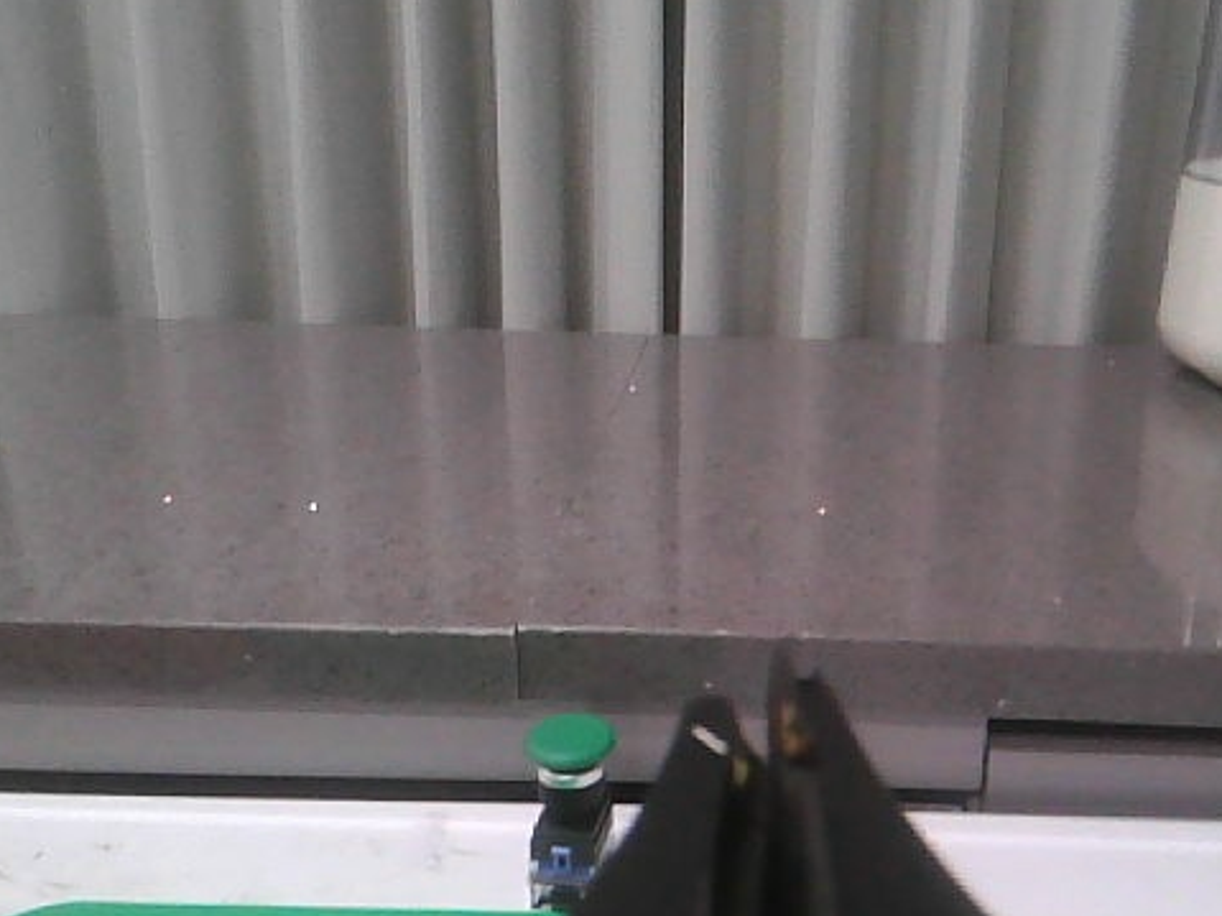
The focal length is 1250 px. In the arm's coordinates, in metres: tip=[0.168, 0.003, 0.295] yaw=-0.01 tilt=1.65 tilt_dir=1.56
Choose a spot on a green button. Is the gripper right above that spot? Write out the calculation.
Green button: pixel (575, 741)
Where the gripper would land: below the image
Gap right in the image ≈ -0.084 m
Gap up in the image ≈ 0.381 m
Image right, in the arm's axes = (cos(yaw), sin(yaw)) = (cos(-0.01), sin(-0.01)) = (1.000, -0.010)
Image up, in the arm's axes = (-sin(yaw), cos(yaw)) = (0.010, 1.000)
Move = gap right * image right + gap up * image up = -0.084 * (1.000, -0.010) + 0.381 * (0.010, 1.000) = (-0.080, 0.382) m
New position = tip + move = (0.168, 0.003) + (-0.080, 0.382) = (0.088, 0.385) m
Length of the move = sqrt((-0.080)^2 + 0.382^2) = 0.390 m
Lined up (within 0.02 m)? 0.390 >= 0.02, so no
